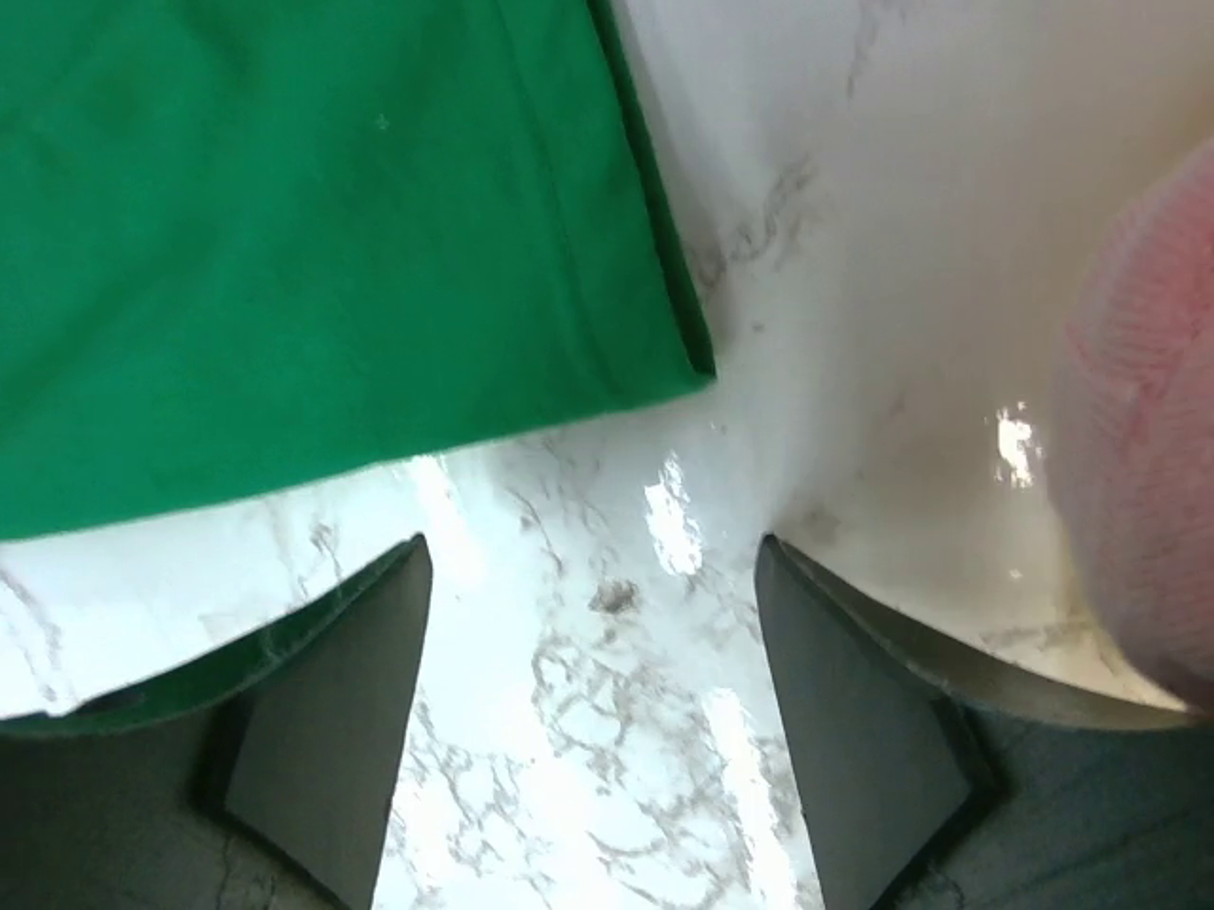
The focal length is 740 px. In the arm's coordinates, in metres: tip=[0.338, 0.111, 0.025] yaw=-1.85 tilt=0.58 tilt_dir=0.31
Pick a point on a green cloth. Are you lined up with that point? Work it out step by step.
Green cloth: pixel (317, 237)
Going straight down, the gripper lands at: (616, 529)
Offset right in the image: about -0.064 m
Offset up in the image: about 0.061 m
Image right, in the arm's axes = (cos(yaw), sin(yaw)) = (cos(-1.85), sin(-1.85)) = (-0.276, -0.961)
Image up, in the arm's axes = (-sin(yaw), cos(yaw)) = (0.961, -0.276)
Move = offset right * image right + offset up * image up = -0.064 * (-0.276, -0.961) + 0.061 * (0.961, -0.276) = (0.076, 0.045) m
Goal = tip + move = (0.338, 0.111) + (0.076, 0.045) = (0.414, 0.156) m
Distance to move = sqrt(0.076^2 + 0.045^2) = 0.088 m
Lined up (within 0.02 m)? 0.088 >= 0.02, so no
